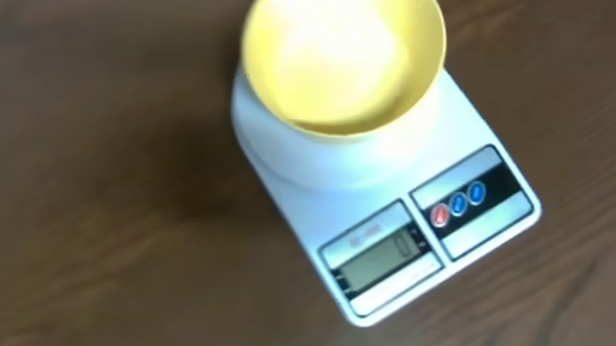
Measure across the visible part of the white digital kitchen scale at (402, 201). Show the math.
Real size ≈ 14.9 cm
Opposite edges: (283, 212), (465, 97)
Size in pixels = √((465 − 283)² + (212 − 97)²) = 215 px
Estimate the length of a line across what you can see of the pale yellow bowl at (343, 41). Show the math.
Real size ≈ 11.6 cm
Opposite edges: (244, 60), (443, 60)
Size in pixels = 443 − 244 = 199 px
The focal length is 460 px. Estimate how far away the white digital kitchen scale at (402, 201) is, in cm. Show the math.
Depth = focal length × real size ÷ size in pixels = 460 × 14.9 ÷ 215 = 31.9 cm
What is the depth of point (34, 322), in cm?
33.9
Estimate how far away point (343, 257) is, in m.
0.306
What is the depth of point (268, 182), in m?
0.320
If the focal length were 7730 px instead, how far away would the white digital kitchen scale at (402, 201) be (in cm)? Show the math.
Depth = focal length × real size ÷ size in pixels = 7730 × 14.9 ÷ 215 = 535.7 cm
